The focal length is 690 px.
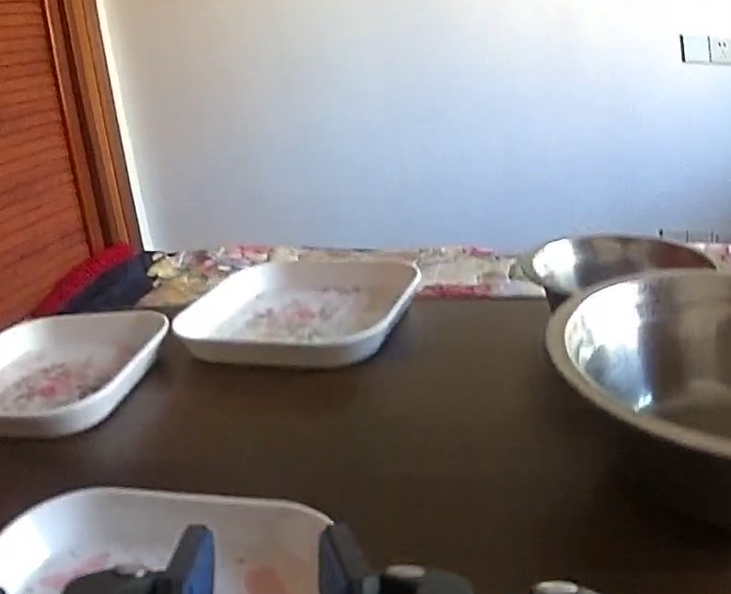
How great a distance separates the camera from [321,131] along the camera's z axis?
2.180 metres

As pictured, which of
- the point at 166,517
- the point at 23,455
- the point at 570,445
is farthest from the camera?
the point at 23,455

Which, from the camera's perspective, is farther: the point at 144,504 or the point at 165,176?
the point at 165,176

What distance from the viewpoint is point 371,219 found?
2.242 metres

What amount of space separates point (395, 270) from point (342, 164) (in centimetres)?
174.8

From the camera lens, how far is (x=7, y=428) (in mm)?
351

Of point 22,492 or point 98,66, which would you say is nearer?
point 22,492

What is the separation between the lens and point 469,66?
2.004 m

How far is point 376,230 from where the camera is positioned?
2250 mm

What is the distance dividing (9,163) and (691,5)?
184.4 centimetres

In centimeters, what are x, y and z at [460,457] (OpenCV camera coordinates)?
(4.3, 7.0, 30.2)

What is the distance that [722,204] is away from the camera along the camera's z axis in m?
1.943

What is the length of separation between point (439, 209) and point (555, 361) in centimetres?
195.3

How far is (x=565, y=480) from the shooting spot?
278 mm

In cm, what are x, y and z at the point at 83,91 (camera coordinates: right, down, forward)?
(-54.5, -42.4, 126.1)

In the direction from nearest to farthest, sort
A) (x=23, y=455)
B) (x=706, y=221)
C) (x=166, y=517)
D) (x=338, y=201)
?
(x=166, y=517) → (x=23, y=455) → (x=706, y=221) → (x=338, y=201)

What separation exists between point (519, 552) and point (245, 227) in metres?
2.193

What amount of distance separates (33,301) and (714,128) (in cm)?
188.7

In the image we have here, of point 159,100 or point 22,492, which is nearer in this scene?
point 22,492

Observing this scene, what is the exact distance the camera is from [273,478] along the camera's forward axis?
0.300 meters

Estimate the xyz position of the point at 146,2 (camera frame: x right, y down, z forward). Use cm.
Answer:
(-70.8, -102.7, 213.7)

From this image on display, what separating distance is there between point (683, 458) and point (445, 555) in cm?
9.3

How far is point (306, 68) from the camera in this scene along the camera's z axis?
6.953 feet
